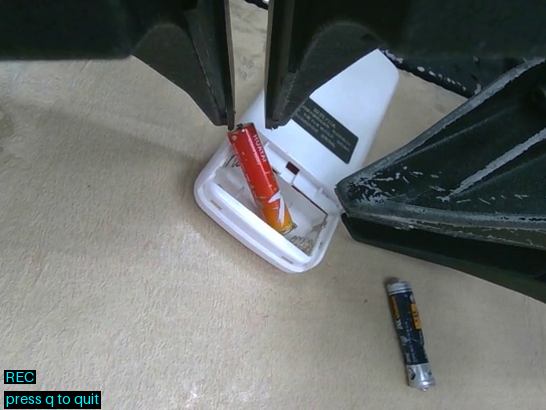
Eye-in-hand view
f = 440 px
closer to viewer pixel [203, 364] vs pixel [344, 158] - pixel [203, 364]
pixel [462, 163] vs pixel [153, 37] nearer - pixel [153, 37]
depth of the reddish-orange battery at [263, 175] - 15.4 cm
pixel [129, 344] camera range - 13.2 cm
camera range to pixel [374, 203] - 14.7 cm
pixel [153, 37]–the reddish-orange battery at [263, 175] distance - 8.6 cm
